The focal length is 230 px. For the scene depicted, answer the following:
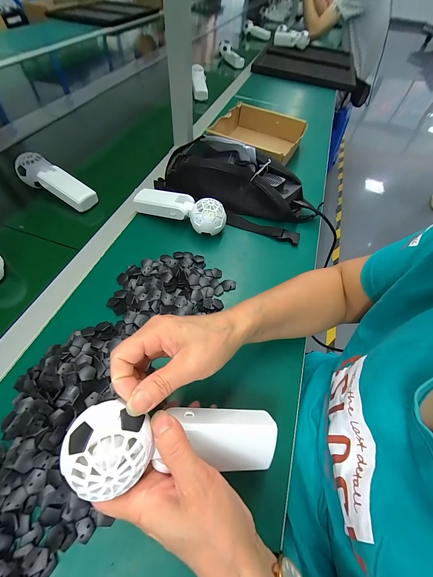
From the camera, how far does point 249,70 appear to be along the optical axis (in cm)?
99.1

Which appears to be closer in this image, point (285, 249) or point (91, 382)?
point (91, 382)

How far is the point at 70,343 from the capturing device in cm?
30.1

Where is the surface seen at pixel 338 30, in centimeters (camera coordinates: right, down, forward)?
(83.7, -177.2, 161.2)

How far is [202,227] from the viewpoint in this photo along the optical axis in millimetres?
404

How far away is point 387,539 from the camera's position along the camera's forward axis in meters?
0.148

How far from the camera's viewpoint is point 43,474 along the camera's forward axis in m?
0.230

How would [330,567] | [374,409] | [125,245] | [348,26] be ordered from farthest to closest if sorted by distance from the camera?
[348,26] → [125,245] → [330,567] → [374,409]

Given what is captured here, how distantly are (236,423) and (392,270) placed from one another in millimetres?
209

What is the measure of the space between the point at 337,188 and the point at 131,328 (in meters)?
2.213

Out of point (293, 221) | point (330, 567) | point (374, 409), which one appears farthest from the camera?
point (293, 221)

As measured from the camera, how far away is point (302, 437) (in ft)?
0.980

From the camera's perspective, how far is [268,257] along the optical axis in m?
0.427

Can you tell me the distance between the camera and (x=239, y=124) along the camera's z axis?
2.239ft

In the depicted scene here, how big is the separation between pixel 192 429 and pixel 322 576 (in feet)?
0.719

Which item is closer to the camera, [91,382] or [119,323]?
[91,382]

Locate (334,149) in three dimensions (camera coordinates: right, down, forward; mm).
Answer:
(997, -1174, 1977)

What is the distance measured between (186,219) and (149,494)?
0.377m

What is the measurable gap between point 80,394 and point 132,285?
155 mm

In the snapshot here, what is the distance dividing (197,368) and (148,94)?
0.977m

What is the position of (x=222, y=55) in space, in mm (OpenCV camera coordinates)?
(26, -1069, 1075)

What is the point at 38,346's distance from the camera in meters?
0.304

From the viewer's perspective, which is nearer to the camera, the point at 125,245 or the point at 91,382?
the point at 91,382
